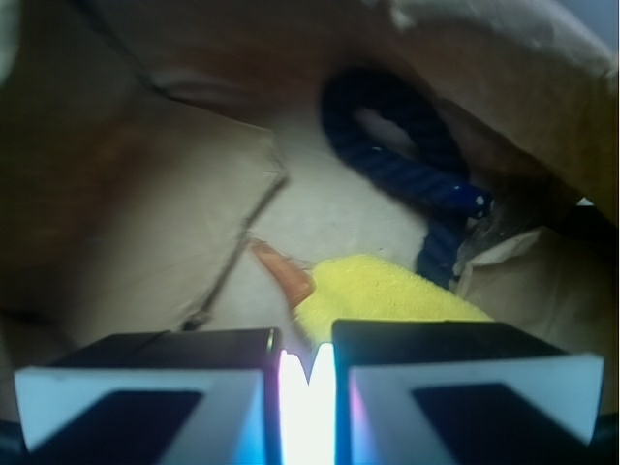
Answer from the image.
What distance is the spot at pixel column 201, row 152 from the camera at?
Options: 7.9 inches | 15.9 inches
7.9 inches
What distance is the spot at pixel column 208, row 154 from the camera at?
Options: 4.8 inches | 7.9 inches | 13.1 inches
7.9 inches
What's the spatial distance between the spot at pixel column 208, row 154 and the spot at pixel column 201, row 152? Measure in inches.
0.2 inches
